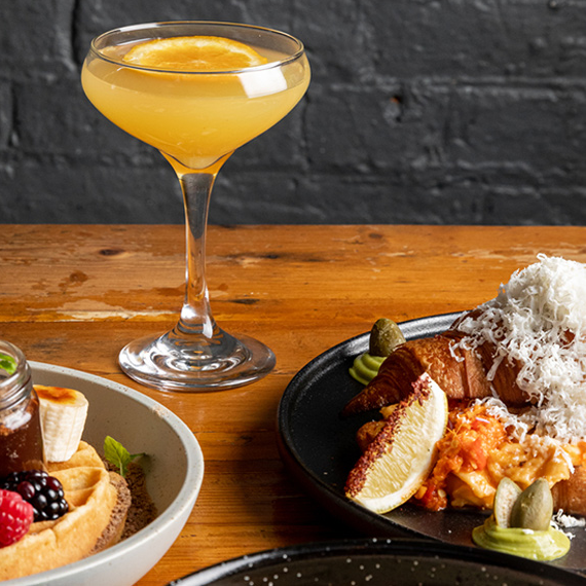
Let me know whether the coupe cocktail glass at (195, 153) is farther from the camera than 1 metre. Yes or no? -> no
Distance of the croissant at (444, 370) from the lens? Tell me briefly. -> From where the picture was taken, the croissant at (444, 370) is about 0.547 metres away.
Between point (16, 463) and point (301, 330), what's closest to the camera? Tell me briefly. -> Looking at point (16, 463) and point (301, 330), the camera sits closer to point (16, 463).
